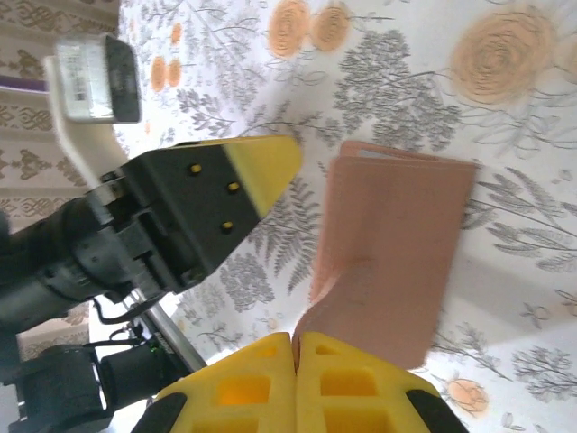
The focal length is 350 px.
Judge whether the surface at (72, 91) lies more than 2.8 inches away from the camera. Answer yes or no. Yes.
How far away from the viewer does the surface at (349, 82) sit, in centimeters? Around 21.5 centimeters.
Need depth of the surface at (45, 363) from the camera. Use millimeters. Around 344 millimeters.
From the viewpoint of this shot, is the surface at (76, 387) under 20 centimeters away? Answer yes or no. No.
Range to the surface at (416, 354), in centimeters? Around 18.5 centimeters.
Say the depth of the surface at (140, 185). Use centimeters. Around 15.0 centimeters.
